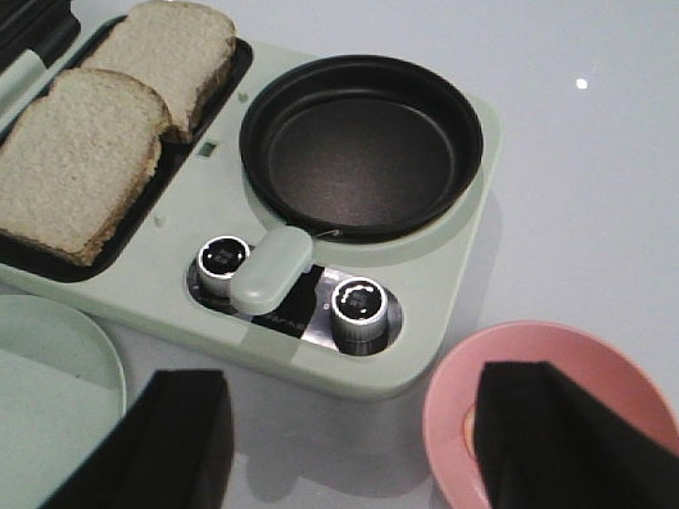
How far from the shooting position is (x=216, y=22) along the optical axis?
50.0 cm

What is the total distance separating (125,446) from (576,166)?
48.3 cm

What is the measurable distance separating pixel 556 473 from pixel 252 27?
1.982 feet

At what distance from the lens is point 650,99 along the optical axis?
0.555m

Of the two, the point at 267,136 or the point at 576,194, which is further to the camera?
the point at 576,194

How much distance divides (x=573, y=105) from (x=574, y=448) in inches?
20.54

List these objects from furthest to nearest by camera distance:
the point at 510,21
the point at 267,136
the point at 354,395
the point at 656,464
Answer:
1. the point at 510,21
2. the point at 267,136
3. the point at 354,395
4. the point at 656,464

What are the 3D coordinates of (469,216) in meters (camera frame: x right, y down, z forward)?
(0.084, -0.025, 0.407)

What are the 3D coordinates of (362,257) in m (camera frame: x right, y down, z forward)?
(0.014, 0.002, 0.389)

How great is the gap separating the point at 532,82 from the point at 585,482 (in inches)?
21.40

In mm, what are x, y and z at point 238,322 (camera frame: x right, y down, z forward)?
(-58, 39, 364)

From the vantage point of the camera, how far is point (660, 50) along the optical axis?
593 millimetres

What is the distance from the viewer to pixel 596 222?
1.568 ft

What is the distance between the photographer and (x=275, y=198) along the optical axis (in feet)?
1.313

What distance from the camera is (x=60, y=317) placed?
417 millimetres

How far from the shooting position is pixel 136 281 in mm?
382

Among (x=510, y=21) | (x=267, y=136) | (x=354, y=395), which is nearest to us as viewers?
(x=354, y=395)

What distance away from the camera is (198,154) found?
44.1 centimetres

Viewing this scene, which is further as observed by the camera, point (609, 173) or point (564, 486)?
point (609, 173)

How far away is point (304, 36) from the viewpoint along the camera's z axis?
23.98 inches

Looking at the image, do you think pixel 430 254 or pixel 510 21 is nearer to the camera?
pixel 430 254

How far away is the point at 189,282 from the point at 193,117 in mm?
137

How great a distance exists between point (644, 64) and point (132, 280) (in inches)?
19.28
